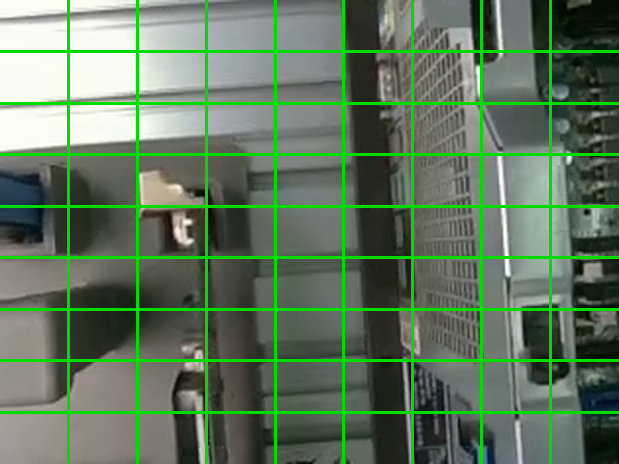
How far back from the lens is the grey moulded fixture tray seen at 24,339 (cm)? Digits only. 20.9
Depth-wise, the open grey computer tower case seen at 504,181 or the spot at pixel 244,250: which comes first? open grey computer tower case seen at 504,181
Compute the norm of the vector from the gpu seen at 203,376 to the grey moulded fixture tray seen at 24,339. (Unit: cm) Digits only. 9.2
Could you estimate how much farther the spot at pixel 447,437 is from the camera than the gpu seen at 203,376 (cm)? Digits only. 5.7
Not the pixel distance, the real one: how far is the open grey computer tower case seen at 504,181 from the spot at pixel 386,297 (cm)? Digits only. 15.8
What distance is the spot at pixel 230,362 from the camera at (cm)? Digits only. 35.5
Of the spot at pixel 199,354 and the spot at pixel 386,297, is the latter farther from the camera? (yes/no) yes
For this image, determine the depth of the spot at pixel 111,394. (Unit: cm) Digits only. 35.0
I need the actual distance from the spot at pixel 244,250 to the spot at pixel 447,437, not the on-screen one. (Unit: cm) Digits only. 12.5
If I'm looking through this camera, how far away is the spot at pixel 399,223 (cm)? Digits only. 33.5
